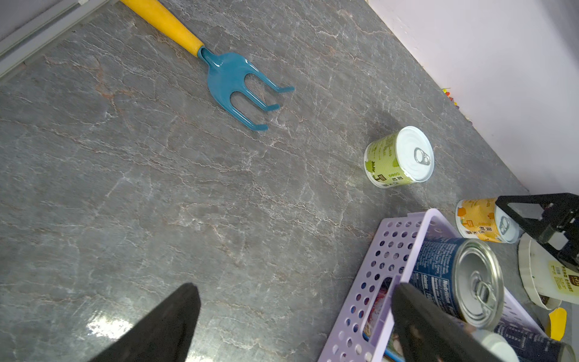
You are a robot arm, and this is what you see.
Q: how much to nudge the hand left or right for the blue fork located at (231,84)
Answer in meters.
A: From here, 0.074 m to the left.
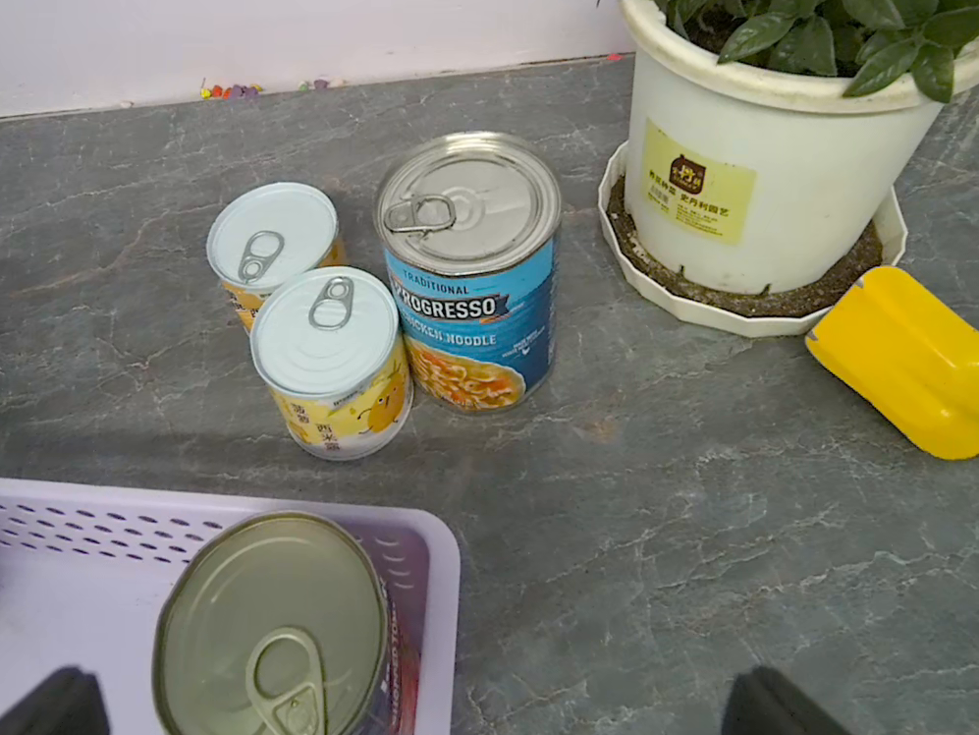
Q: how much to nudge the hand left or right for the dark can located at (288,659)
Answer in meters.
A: From here, 0.037 m to the left.
